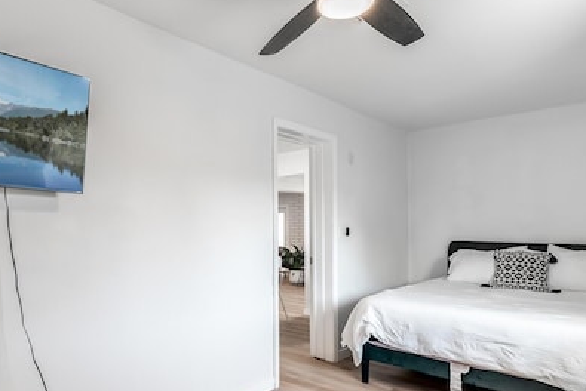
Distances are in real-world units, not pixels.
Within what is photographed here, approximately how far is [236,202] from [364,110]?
2038 mm

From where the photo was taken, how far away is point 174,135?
8.32 feet

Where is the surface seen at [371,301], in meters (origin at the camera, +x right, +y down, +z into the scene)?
(0.61, 0.86, 3.36)

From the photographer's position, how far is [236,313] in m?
2.90

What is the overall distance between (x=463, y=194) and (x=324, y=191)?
1936 mm

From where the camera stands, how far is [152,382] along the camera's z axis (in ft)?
7.50

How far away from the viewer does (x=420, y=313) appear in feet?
10.2

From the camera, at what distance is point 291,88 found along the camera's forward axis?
3538 millimetres

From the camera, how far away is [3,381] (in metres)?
1.66

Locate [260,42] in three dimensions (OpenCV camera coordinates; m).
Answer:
(-0.23, -0.99, 2.73)

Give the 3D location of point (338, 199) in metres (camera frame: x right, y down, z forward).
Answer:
(0.41, 0.05, 4.04)

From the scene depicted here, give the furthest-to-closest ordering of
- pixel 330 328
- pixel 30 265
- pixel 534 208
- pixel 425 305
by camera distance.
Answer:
pixel 534 208 → pixel 330 328 → pixel 425 305 → pixel 30 265

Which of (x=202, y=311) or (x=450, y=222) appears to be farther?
(x=450, y=222)

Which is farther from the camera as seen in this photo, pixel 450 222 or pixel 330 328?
pixel 450 222

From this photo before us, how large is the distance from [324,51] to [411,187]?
114 inches

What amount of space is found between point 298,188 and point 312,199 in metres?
5.44

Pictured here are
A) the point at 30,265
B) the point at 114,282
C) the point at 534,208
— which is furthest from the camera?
the point at 534,208

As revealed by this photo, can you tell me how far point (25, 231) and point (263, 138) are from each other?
186 centimetres

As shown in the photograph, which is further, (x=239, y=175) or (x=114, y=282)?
(x=239, y=175)

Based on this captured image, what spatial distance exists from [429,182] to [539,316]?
2609 mm

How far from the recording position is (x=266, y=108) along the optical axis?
3278 millimetres

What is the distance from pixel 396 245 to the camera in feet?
16.6

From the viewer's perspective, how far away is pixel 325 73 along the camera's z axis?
3.33 m
